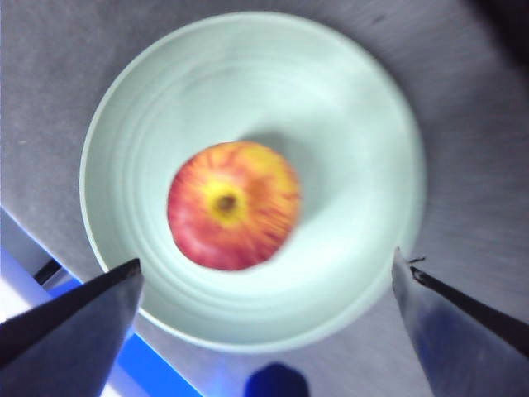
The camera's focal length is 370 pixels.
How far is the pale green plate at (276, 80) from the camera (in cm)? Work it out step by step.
Actual size ~ 19.8 cm
Edges: (144, 51), (363, 310)
Apparent size = sqrt((363 - 144)**2 + (310 - 51)**2) = 339 px
Distance = focal length * actual size / apparent size = 370 * 19.8 / 339 = 21.6 cm
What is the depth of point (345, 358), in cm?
26.2
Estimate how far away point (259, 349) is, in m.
0.23
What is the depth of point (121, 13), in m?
0.23
